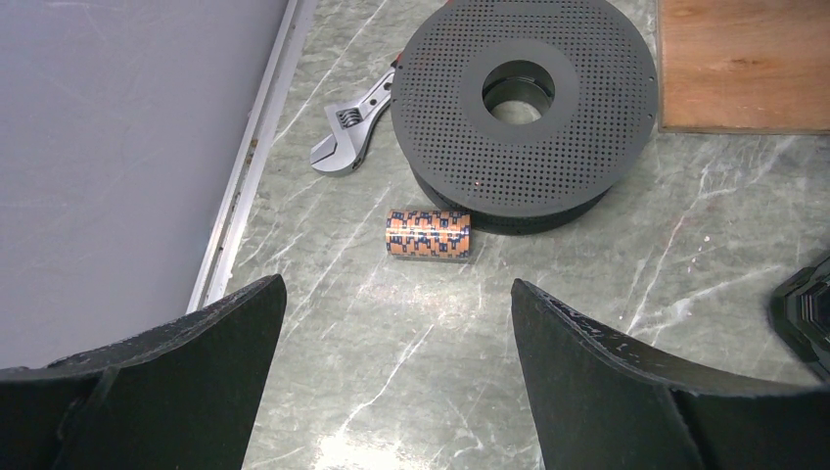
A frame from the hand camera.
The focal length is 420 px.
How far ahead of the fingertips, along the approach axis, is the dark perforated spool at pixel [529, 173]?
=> 15.0 centimeters
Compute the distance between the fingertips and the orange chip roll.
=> 19.1 centimeters
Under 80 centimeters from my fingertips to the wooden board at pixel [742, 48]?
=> Yes
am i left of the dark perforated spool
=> Yes
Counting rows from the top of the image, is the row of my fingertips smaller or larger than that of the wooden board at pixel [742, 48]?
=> Larger
